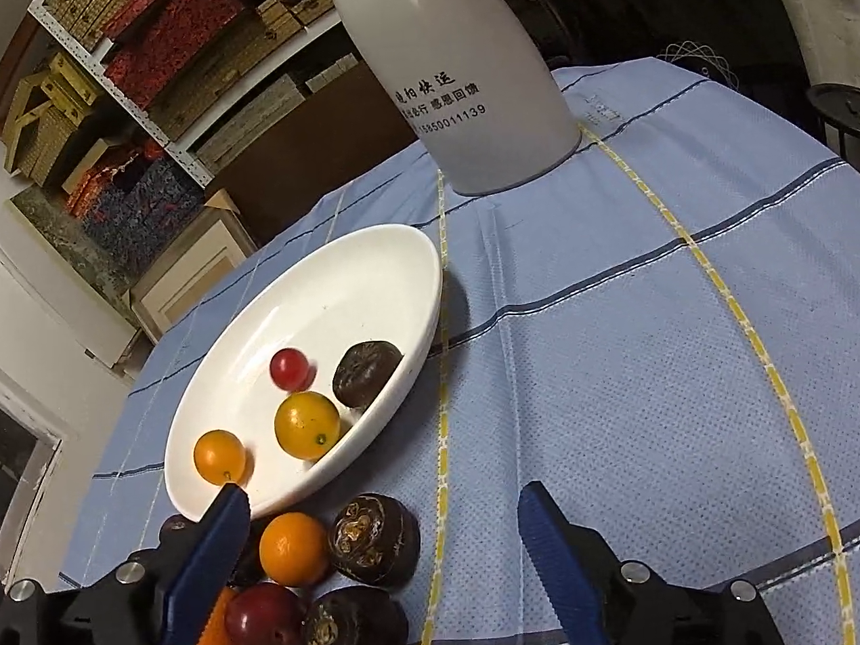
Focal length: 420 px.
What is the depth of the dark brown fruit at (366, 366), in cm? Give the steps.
Real size ≈ 3.9 cm
Edge pixels: (342, 402), (384, 341)
Apparent size = √((384 - 342)² + (402 - 341)²) = 74 px
Depth = focal length · real size / apparent size = 420 · 3.9 / 74 = 22.1 cm
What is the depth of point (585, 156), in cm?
27.5
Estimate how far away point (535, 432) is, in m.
0.17
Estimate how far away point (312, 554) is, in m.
0.18
